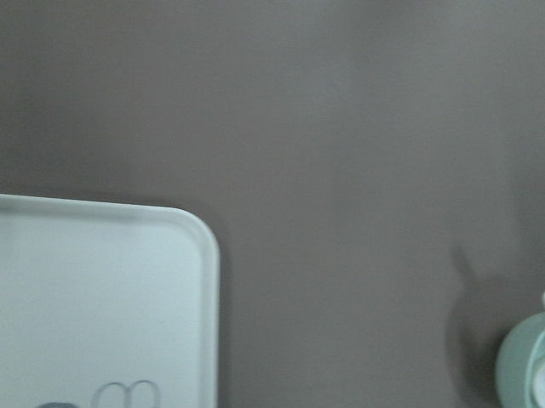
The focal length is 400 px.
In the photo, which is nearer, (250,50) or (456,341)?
(250,50)

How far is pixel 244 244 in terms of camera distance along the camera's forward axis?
30.8 cm

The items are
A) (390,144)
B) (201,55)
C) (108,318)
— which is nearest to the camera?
(108,318)

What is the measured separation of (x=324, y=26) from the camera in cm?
34.7

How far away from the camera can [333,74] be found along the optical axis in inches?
13.60

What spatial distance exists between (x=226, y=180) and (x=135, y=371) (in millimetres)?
151

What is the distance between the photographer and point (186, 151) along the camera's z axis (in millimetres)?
299

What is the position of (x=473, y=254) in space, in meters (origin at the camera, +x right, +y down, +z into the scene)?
(0.191, 0.046, 0.379)

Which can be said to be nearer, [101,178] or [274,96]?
[101,178]

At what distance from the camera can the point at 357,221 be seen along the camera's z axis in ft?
1.120

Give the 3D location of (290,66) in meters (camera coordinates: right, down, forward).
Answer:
(0.015, -0.118, 0.333)

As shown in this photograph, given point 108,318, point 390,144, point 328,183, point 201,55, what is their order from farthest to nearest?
point 390,144, point 328,183, point 201,55, point 108,318

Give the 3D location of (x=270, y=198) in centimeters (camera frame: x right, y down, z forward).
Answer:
(-0.2, -0.6, 31.8)

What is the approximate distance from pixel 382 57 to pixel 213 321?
0.275 metres

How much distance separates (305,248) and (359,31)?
0.203 metres

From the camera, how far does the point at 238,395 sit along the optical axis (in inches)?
11.66

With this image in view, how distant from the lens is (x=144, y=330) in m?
0.277

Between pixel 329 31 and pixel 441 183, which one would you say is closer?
pixel 329 31

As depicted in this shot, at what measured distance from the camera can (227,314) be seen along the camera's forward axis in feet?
0.980

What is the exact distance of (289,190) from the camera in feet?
1.061

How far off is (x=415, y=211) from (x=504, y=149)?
0.131 m

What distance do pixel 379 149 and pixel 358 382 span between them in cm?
20.1

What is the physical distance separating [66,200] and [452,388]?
0.358 m
